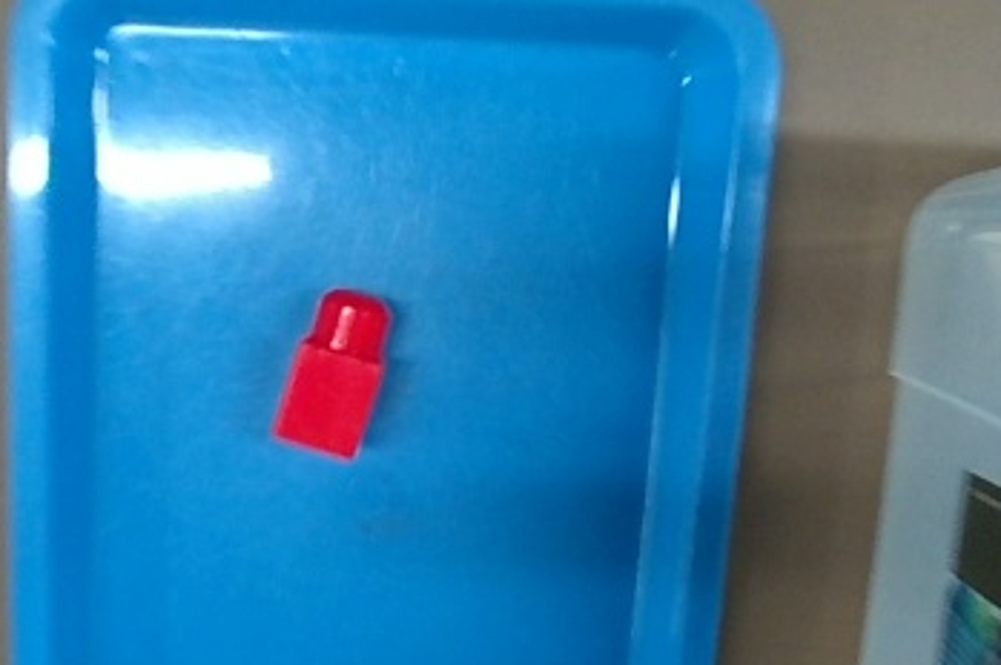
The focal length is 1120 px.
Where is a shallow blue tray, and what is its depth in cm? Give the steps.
Pixel: (428, 646)
Endpoints: (12, 382), (739, 421)
Apparent span = √((739 − 12)² + (421 − 382)²) = 728 px
Actual span ≈ 26.3 cm
Depth = focal length × actual span ÷ apparent span = 1120 × 26.3 ÷ 728 = 40.5 cm
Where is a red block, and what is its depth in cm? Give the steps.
Pixel: (334, 388)
Endpoints: (314, 449), (361, 293)
Apparent span = √((361 − 314)² + (449 − 293)²) = 163 px
Actual span ≈ 5.9 cm
Depth = focal length × actual span ÷ apparent span = 1120 × 5.9 ÷ 163 = 40.5 cm
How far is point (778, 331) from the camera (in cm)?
41.8
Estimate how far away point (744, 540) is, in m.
0.43
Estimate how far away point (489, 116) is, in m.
0.40
